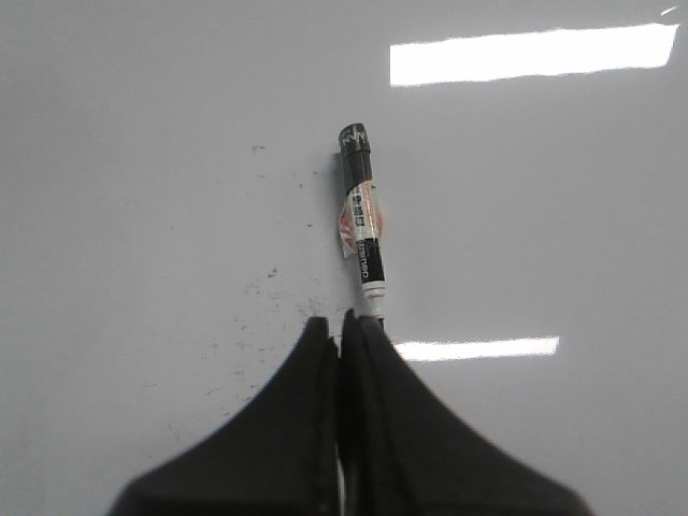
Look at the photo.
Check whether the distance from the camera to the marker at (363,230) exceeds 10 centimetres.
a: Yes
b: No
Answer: a
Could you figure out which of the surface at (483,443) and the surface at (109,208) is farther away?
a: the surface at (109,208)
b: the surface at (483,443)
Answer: a
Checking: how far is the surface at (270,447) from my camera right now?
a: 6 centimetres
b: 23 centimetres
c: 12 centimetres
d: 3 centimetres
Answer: a
